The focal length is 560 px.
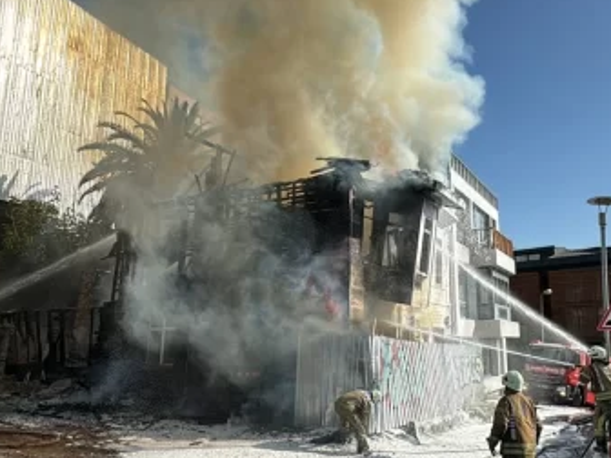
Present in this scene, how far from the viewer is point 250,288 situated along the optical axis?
1367cm

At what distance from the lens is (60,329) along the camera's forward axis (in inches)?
698

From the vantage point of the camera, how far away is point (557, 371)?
20.5m

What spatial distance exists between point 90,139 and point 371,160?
1842 centimetres

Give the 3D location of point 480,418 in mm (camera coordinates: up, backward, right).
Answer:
(-4882, -13854, 4527)

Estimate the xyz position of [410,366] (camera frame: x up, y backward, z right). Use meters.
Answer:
(-2.83, -11.28, 2.18)

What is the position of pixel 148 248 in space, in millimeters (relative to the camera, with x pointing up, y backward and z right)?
(-571, -16880, -4519)

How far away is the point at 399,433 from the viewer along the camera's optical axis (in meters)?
10.4

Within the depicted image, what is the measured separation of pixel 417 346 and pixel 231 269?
5.14 metres

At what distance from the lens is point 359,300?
13565 mm

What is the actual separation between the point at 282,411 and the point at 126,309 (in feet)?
22.2

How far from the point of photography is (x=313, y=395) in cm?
1096

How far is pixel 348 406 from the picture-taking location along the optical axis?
929 centimetres

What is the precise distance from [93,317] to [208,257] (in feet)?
16.7

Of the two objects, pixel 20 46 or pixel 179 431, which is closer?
pixel 179 431

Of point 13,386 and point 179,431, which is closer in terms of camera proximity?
point 179,431

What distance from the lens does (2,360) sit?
18825 mm

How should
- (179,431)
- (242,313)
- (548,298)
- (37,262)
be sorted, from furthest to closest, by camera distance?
(548,298) > (37,262) > (242,313) > (179,431)

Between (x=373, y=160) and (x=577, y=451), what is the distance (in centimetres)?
882

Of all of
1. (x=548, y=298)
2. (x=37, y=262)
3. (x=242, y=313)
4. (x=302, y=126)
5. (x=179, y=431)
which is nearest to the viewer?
(x=179, y=431)

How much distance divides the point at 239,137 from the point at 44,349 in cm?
891

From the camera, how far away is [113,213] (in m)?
23.3

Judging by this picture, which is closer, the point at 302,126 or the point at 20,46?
the point at 302,126
